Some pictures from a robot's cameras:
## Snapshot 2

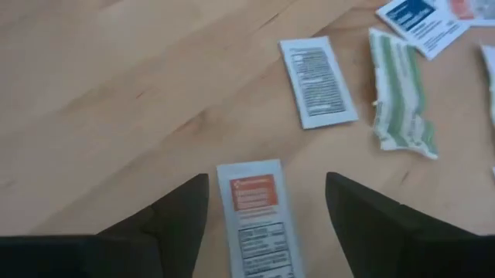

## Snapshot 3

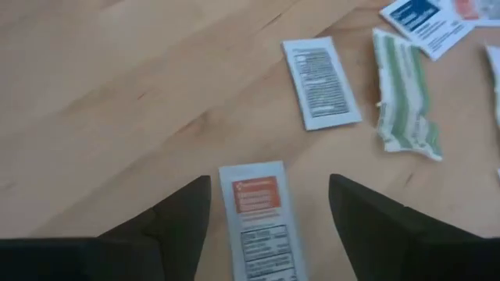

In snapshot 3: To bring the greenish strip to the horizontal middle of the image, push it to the left.
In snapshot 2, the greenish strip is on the right.
